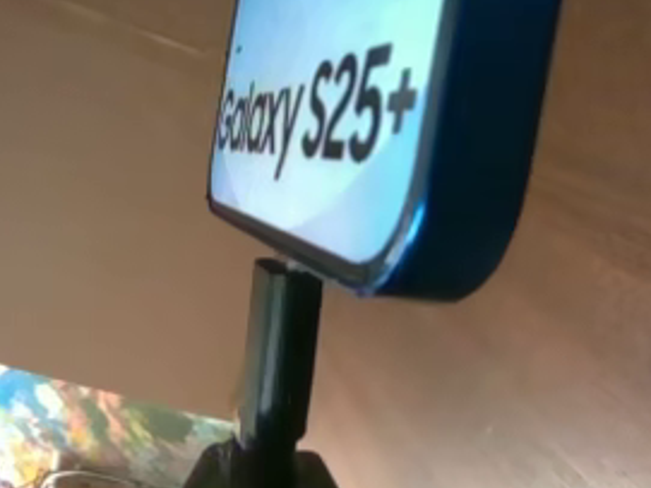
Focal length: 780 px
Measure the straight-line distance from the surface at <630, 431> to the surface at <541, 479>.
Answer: Somewhere around 6.4 cm.
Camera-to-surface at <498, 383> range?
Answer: The depth is 46.6 cm.
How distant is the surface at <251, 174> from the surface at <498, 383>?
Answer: approx 39.4 cm
